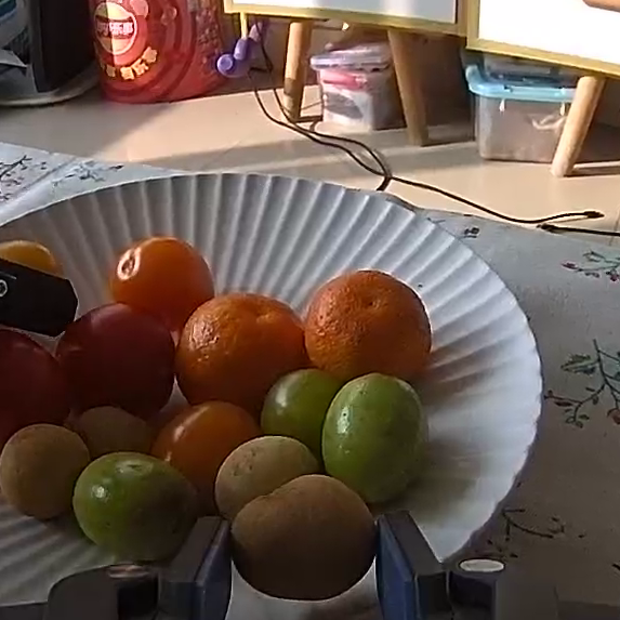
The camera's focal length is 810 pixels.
Suppose the brown kiwi-like fruit at (x=304, y=538) and the green tomato at (x=376, y=425) traded spots. Would the brown kiwi-like fruit at (x=304, y=538) then be nearer the camera than the green tomato at (x=376, y=425)? -> No.
With one ping from a sonar on the camera, would it pick up the echo off the brown kiwi-like fruit at (x=304, y=538) after the one off the green tomato at (x=376, y=425)? -> No.
